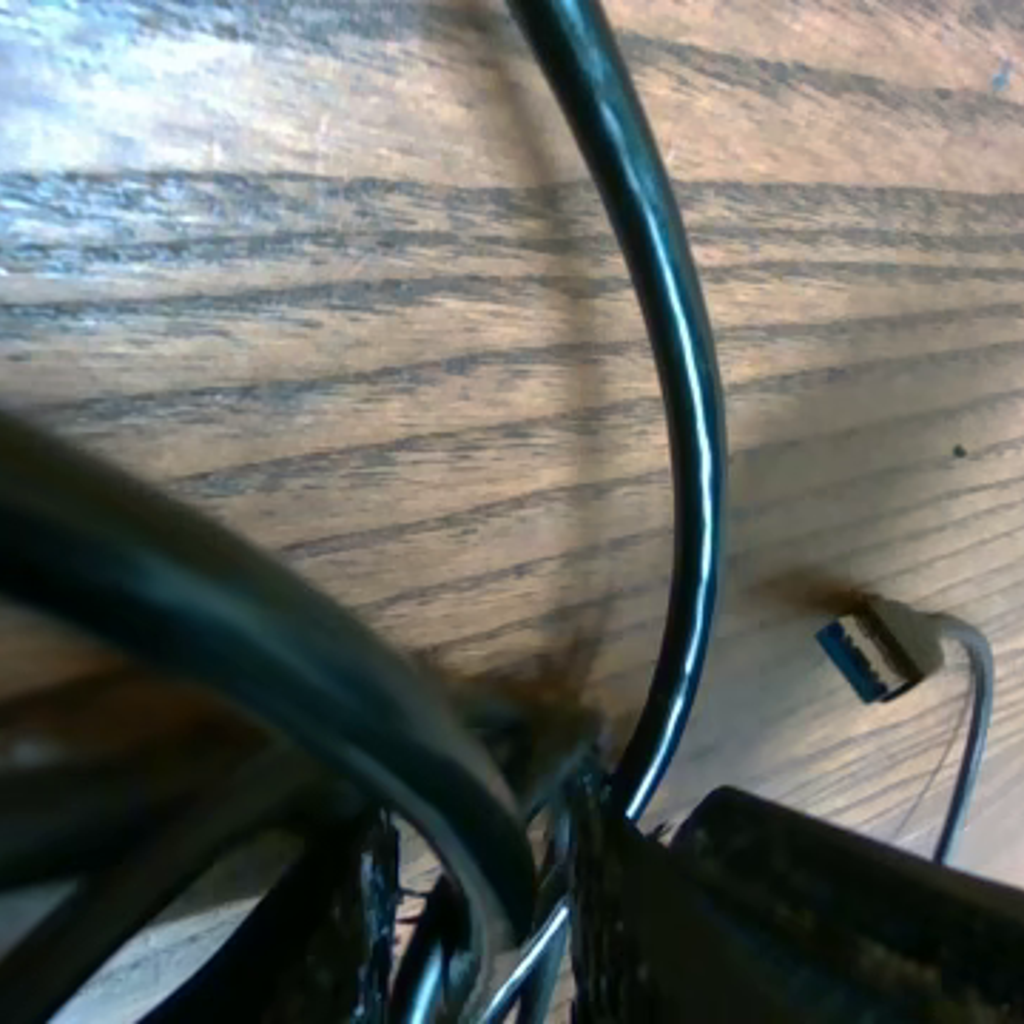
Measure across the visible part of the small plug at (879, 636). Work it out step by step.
Real span ≈ 1.4 cm
Endpoints: (862, 609), (911, 686)
Apparent span = √((911 - 862)² + (686 - 609)²) = 91 px
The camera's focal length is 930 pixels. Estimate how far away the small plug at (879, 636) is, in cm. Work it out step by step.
Distance = focal length × real span / apparent span = 930 × 1.4 / 91 = 14.3 cm
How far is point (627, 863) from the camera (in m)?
0.076
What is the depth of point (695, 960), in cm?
6.1
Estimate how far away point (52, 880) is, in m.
0.073
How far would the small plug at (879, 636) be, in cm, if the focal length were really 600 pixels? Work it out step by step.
Distance = focal length × real span / apparent span = 600 × 1.4 / 91 = 9.2 cm
